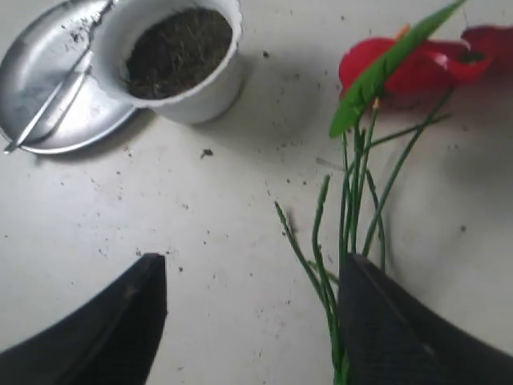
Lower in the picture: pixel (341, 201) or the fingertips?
In the picture, the fingertips appear lower than pixel (341, 201).
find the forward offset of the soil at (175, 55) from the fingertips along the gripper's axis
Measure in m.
The soil at (175, 55) is 0.255 metres ahead.
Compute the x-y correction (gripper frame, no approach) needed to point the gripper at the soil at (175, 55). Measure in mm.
Shift 65 millimetres to the left and 50 millimetres up.
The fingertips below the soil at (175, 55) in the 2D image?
Yes.
